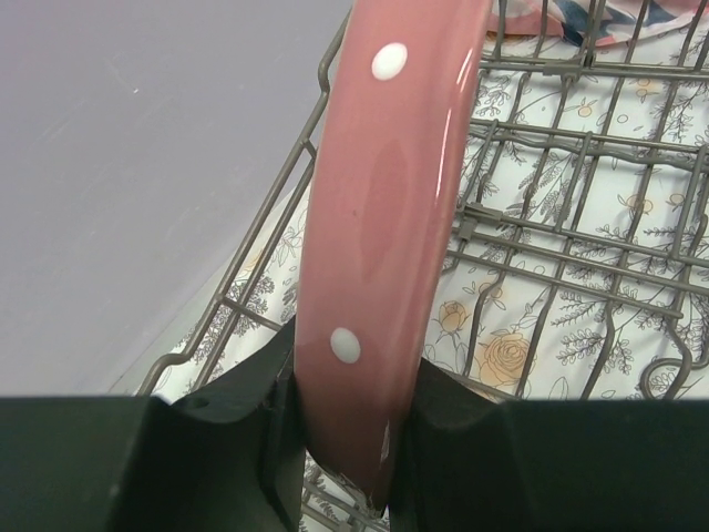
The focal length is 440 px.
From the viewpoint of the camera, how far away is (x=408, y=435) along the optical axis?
64 millimetres

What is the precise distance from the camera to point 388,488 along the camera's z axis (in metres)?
0.088

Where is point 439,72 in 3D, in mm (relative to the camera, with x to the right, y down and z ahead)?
(15, -31, 69)

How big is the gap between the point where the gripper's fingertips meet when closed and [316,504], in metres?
0.145

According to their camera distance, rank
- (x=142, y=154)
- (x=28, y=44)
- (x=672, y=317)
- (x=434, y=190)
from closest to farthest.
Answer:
(x=434, y=190) → (x=28, y=44) → (x=672, y=317) → (x=142, y=154)

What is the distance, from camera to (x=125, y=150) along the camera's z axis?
0.249m

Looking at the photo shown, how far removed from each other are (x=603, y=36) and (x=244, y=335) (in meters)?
0.321

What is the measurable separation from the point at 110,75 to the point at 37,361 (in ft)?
0.624

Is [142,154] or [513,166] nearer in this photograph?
[142,154]

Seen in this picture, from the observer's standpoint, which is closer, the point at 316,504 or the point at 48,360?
the point at 316,504

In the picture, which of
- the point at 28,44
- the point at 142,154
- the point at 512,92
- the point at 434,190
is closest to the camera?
the point at 434,190

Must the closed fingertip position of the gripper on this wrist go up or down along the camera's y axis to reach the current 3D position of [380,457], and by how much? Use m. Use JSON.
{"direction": "down", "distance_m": 0.018}

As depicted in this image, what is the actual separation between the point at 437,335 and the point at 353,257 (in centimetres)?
19.3

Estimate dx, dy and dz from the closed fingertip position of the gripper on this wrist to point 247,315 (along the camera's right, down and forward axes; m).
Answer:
(-0.066, 0.013, 0.150)

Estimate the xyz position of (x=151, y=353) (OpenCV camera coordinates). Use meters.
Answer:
(-0.151, 0.064, 0.335)

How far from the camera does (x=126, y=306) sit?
31.0 centimetres

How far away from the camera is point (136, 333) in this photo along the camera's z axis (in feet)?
1.078

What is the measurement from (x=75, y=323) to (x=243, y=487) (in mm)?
283

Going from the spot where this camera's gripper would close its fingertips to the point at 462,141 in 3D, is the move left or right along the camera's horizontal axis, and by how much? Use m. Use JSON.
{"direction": "right", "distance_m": 0.020}

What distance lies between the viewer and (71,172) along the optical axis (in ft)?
0.771

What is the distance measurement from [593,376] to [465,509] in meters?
0.194

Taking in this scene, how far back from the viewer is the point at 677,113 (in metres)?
0.261

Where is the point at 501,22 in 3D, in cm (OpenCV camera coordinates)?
(11.1, -17.7, 30.7)

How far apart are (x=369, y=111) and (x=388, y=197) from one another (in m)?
0.015

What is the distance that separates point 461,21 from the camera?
68 millimetres

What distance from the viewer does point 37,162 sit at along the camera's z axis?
22.0 centimetres

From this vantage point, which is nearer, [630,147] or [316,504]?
[316,504]
